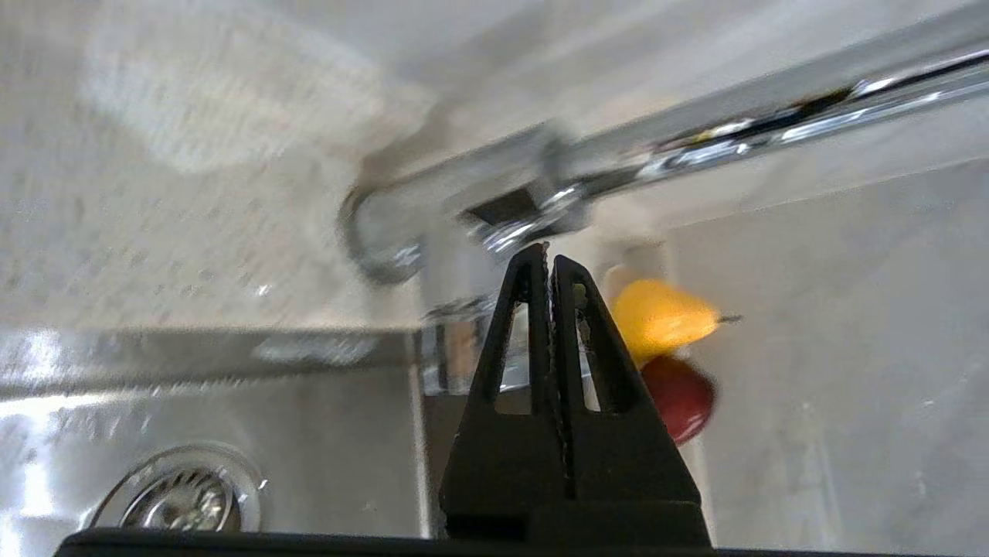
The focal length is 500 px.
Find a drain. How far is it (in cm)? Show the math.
Position in the image: (190, 490)
Opposite edges: (118, 485), (257, 491)
Size in pixels = √((257 - 118)² + (491 - 485)²) = 139 px
Actual size ≈ 10.1 cm
Distance from the camera = focal length × actual size / size in pixels = 500 × 10.1 / 139 = 36.3 cm
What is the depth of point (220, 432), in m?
0.402
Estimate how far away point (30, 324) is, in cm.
15.4
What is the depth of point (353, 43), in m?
0.216
